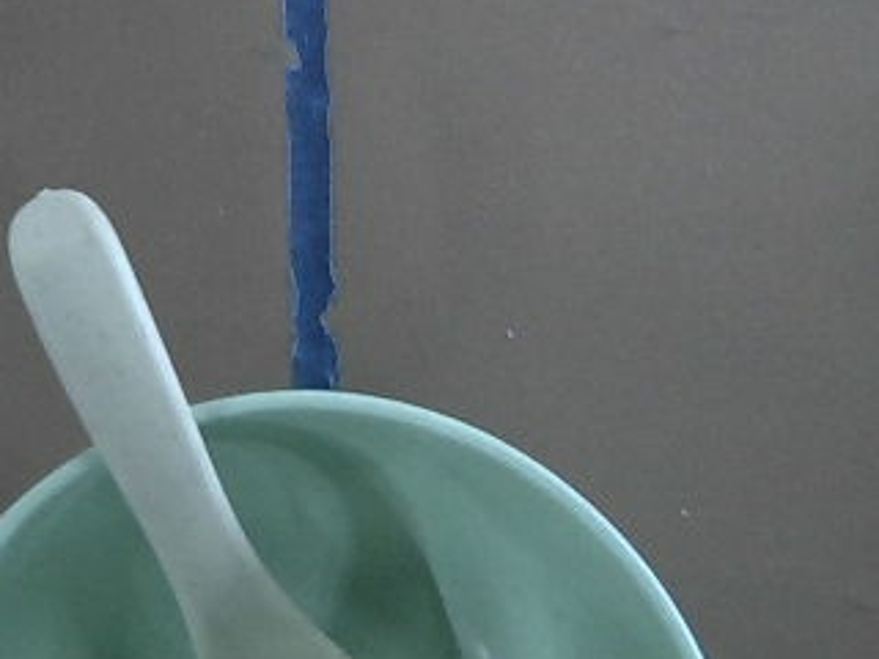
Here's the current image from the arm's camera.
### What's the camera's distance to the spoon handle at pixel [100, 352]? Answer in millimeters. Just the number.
232

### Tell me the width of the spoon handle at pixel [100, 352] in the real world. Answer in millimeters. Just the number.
18

